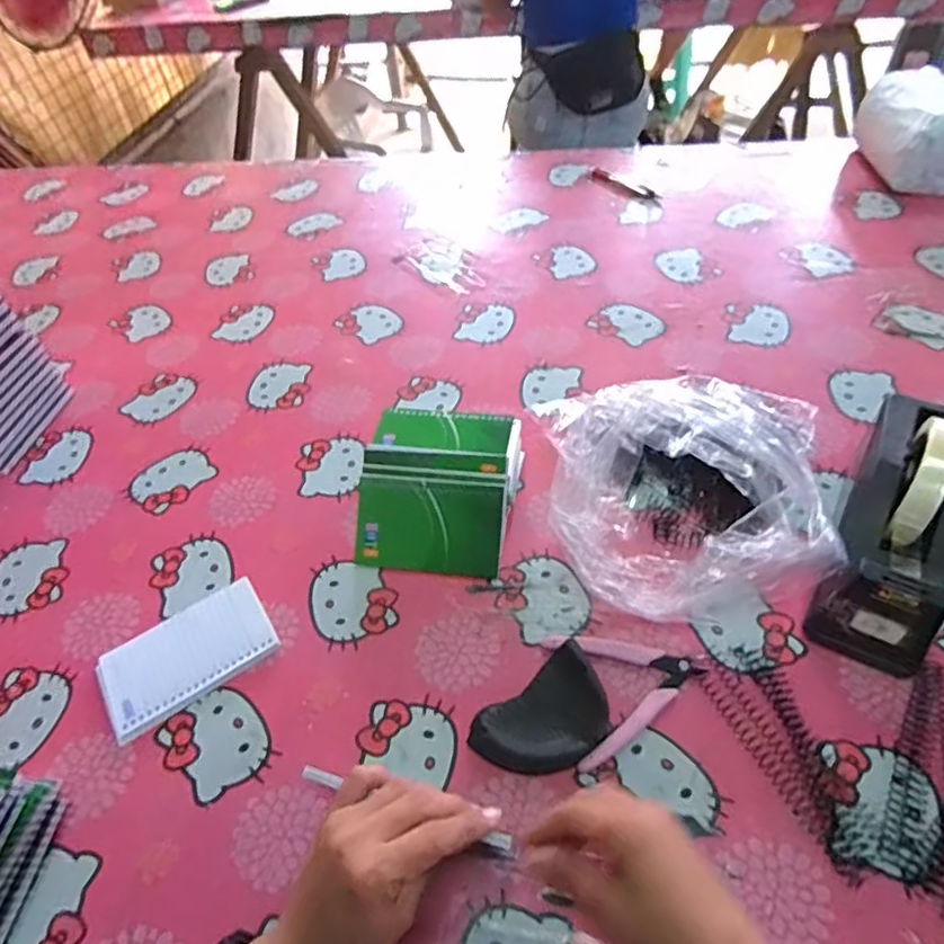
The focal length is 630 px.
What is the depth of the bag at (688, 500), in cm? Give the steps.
Endpoints: (549, 521), (832, 523)
Actual size: about 23.0 cm
Apparent size = sqrt((832 - 549)^2 + (523 - 521)^2) = 283 px
Distance from the camera = focal length * actual size / apparent size = 630 * 23.0 / 283 = 51.2 cm
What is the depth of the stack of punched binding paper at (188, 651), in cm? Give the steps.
Endpoints: (104, 705), (266, 613)
Actual size: about 15.5 cm
Apparent size = sqrt((266 - 104)^2 + (705 - 613)^2) = 186 px
Distance from the camera = focal length * actual size / apparent size = 630 * 15.5 / 186 = 52.5 cm
